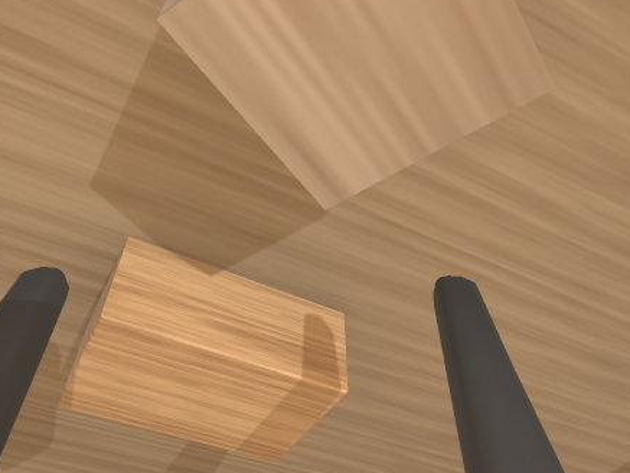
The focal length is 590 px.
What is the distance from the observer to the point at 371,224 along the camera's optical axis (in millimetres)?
142

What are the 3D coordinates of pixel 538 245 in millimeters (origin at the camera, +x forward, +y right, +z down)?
(147, 56, 2)

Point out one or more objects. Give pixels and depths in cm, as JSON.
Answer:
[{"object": "block", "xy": [206, 355], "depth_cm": 13.4}, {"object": "cube", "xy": [355, 20], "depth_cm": 7.1}]

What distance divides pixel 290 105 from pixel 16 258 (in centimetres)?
10.3

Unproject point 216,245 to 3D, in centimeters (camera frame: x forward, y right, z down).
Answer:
(14.6, -2.4, 0.2)

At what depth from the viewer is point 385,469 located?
0.733ft

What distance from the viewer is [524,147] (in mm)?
127

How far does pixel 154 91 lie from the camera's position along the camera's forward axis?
11.7 cm

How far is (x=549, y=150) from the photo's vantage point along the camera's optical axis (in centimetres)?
12.7

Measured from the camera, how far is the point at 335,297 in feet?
0.522

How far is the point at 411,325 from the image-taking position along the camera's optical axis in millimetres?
167

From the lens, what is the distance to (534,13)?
4.21 inches
